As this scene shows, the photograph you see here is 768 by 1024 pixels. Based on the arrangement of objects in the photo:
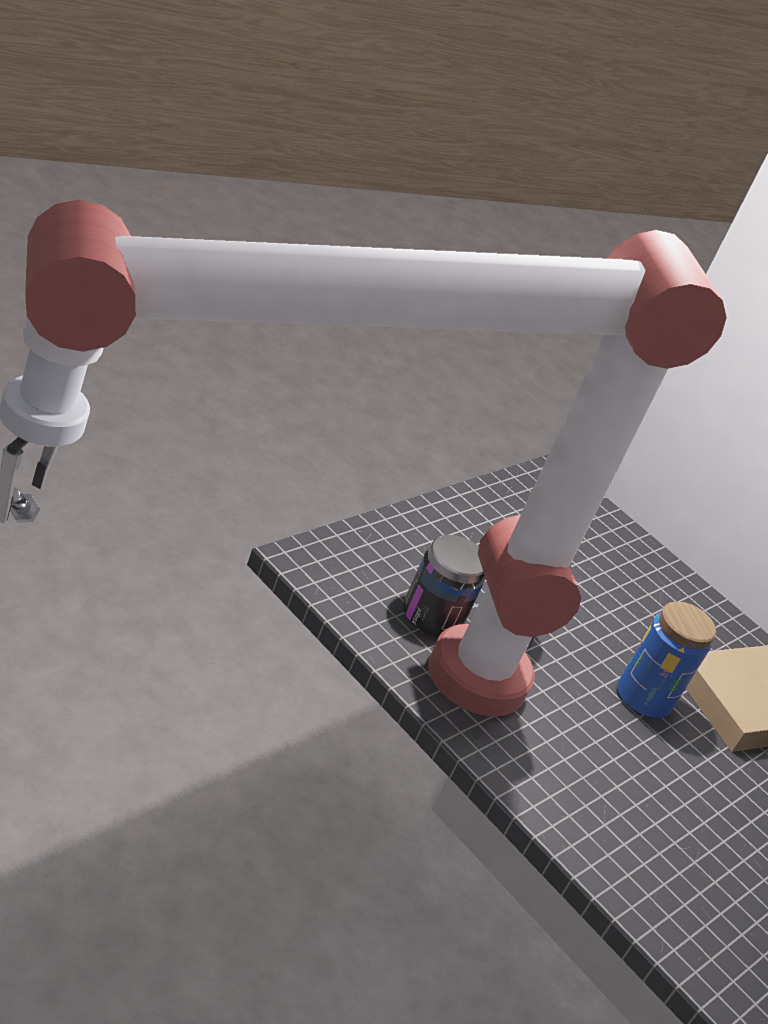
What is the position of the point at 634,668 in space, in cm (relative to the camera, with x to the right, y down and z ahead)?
(29.1, 18.2, 163.3)

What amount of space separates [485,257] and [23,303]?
2.651 metres

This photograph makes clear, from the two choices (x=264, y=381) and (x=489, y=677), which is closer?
(x=489, y=677)

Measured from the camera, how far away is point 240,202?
178.25 inches

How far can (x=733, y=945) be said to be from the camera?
4.641 feet

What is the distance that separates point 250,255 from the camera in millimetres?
1194

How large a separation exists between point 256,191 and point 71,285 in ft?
11.802

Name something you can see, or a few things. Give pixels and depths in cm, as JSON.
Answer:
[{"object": "jar", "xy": [666, 659], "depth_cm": 159.4}]

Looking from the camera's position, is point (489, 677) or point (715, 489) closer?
point (489, 677)

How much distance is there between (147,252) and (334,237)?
3.437 m

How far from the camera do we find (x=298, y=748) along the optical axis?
275.3 cm

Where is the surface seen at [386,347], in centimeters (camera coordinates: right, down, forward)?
(0.7, -47.9, 409.4)

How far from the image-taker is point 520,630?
1.494m

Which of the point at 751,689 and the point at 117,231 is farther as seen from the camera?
the point at 751,689

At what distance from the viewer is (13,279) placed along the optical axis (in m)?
3.746

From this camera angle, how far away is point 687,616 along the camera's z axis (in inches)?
63.15

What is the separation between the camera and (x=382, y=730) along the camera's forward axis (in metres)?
2.865

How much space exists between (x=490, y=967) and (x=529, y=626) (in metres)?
1.210
